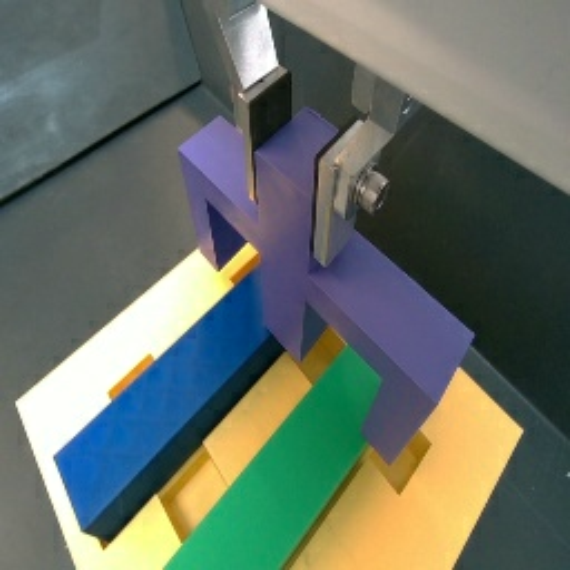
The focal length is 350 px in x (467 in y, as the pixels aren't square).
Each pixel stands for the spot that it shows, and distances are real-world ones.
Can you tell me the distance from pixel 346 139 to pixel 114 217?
31.9 centimetres

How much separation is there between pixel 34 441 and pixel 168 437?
94mm

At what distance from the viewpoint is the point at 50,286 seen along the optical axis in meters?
0.33

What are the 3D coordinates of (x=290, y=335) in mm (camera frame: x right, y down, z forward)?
(7, 22, 200)

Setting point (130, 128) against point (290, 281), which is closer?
point (290, 281)

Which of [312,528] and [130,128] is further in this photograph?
[130,128]

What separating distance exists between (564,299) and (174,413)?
259 mm

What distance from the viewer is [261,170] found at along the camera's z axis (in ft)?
0.48

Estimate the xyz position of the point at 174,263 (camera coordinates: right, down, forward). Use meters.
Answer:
(-0.101, -0.015, 0.339)

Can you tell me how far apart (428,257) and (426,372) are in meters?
0.19

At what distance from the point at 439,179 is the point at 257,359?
0.18 metres

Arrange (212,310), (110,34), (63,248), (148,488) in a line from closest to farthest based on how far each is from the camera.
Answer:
(148,488)
(212,310)
(63,248)
(110,34)

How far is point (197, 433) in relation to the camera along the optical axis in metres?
0.20

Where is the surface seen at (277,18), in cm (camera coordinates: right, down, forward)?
(-0.2, -20.0, 34.6)

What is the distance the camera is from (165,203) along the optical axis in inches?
14.81

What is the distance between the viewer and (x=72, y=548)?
7.31 inches

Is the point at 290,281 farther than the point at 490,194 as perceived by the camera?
No

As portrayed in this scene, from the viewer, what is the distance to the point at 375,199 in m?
0.11

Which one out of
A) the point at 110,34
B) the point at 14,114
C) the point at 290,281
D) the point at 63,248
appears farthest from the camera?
the point at 110,34

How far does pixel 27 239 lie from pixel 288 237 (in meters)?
0.33

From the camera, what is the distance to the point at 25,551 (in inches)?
9.16

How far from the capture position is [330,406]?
19.3 cm

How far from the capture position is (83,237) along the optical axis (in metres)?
0.36
